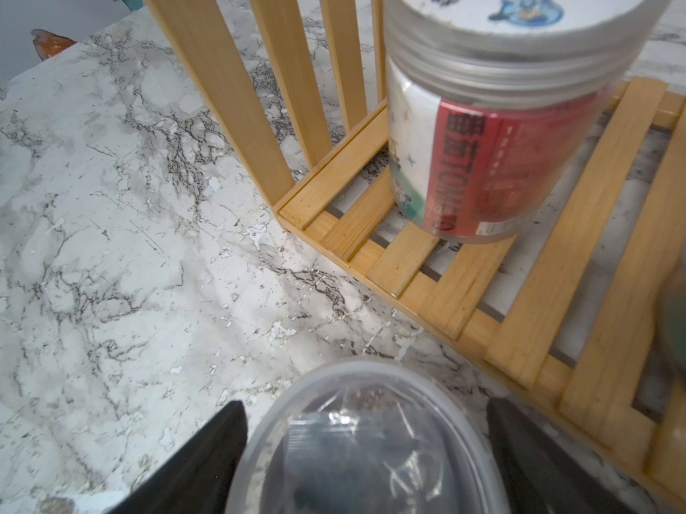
The depth of the spot at pixel x=185, y=105 is 28 cm.
The spot at pixel x=648, y=146 has a depth from the camera of 17 cm.
As far as I can tell, the spot at pixel x=121, y=470 is 14 cm from the camera.
The 3D distance between the spot at pixel x=96, y=444 and the spot at pixel x=262, y=439 comes to 12 cm.
The range from the camera to the spot at pixel x=194, y=226 is 21 cm.
